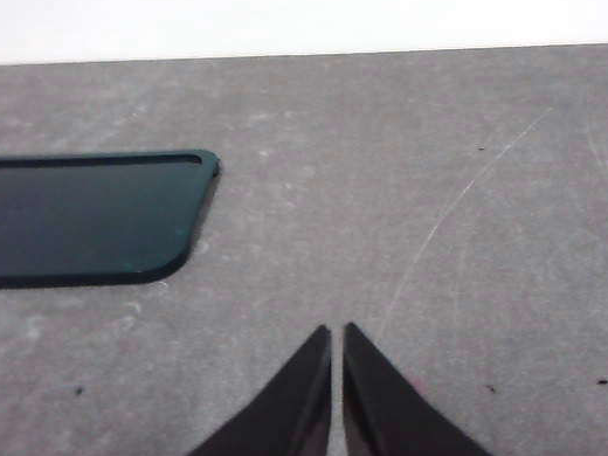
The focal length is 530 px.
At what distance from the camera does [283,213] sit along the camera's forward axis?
1.267 ft

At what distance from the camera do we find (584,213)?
362 mm

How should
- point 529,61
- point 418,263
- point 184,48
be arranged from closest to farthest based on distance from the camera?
point 418,263, point 529,61, point 184,48

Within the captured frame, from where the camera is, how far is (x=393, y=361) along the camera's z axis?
26.8 centimetres

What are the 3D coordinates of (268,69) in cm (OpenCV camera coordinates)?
(-4.4, -19.8, 65.8)

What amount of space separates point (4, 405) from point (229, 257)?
0.467 ft

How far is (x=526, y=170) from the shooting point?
417mm

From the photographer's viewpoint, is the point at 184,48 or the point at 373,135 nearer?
the point at 373,135

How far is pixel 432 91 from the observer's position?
571 millimetres

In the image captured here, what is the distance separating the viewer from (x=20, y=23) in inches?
27.48

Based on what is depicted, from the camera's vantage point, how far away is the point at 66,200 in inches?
16.23

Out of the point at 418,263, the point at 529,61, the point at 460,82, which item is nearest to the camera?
the point at 418,263

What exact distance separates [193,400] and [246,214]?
0.527 ft

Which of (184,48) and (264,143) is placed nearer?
(264,143)

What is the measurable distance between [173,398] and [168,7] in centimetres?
56.6

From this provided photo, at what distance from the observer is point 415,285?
0.31 meters

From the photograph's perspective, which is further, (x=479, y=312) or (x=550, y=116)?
(x=550, y=116)

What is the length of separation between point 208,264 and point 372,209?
0.406 feet

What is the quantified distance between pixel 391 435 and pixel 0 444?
23.3 cm

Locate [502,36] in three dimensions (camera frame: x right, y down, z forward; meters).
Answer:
(0.261, -0.252, 0.677)

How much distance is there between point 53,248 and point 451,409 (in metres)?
0.27

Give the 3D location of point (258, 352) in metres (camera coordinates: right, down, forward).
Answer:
(-0.023, 0.065, 0.279)

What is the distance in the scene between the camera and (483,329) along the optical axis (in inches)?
11.07
